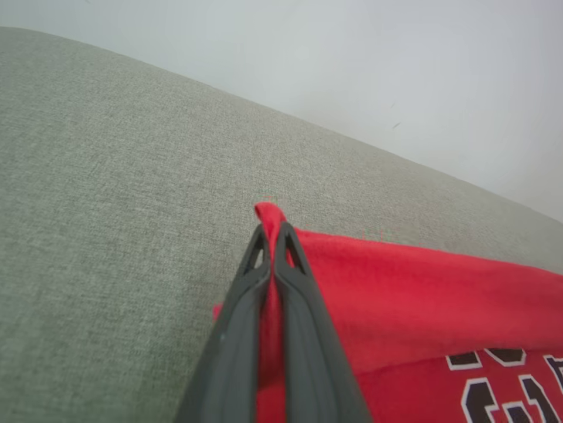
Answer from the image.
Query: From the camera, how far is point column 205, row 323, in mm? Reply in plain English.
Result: The depth of point column 205, row 323 is 121 mm.
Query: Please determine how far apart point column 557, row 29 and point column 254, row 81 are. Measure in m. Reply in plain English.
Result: Between point column 557, row 29 and point column 254, row 81, the distance is 0.514 m.
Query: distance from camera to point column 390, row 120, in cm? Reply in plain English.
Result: The camera is separated from point column 390, row 120 by 54.6 cm.
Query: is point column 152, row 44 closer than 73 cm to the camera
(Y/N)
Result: Y
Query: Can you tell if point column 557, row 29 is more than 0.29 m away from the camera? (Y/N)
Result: Y
